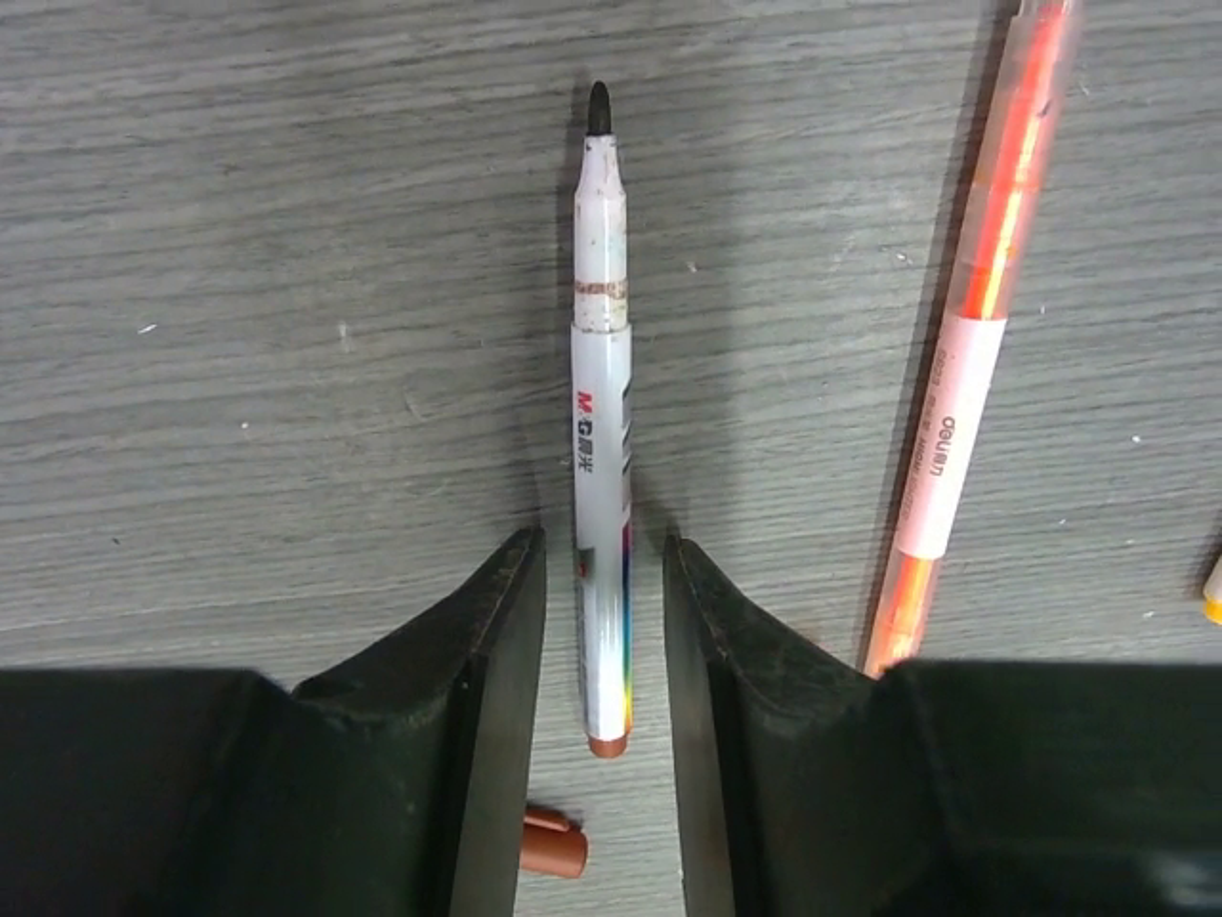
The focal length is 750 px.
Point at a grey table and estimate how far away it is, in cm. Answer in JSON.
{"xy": [230, 287], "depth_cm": 12.3}
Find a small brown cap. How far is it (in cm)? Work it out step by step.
Location: (554, 843)
Edges: (550, 874), (559, 811)
Size in the image = √((559 - 550)² + (874 - 811)²) = 64 px
True size ≈ 1.5 cm
Distance = focal length × true size / size in the image = 750 × 1.5 / 64 = 17.6 cm
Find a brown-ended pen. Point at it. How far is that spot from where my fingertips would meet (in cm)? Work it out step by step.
Where the fingertips would meet: at (600, 547), depth ≈ 14.9 cm
Brown-ended pen: at (602, 440), depth ≈ 12.9 cm
Ahead = object depth - fingertip depth = 12.9 - 14.9 = -2.0 cm
Right of the fingertips ≈ 0.1 cm
Down from the fingertips ≈ -2.1 cm
Total distance = √(ahead² + right² + down²) = √((-2.0)² + 0.1² + (-2.1)²) = 2.9 cm
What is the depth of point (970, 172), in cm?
12.0
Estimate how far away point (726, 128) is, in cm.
11.5
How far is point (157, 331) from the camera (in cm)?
12.6
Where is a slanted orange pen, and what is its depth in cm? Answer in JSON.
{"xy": [965, 325], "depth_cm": 12.4}
